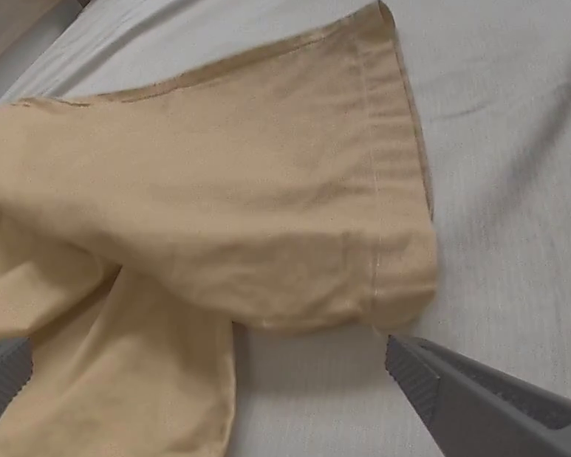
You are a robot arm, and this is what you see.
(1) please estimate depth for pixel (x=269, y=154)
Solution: The camera is 8.7 in from pixel (x=269, y=154).
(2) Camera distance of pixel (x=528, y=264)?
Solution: It's roughly 5.3 in from the lens.
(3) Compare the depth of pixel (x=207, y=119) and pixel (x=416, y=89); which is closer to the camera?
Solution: I'd say pixel (x=416, y=89).
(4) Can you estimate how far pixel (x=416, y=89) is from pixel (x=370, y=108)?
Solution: Roughly 1.1 in.
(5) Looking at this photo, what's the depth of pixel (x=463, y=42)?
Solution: About 8.1 in.
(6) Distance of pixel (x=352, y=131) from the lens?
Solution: Depth: 8.0 in.
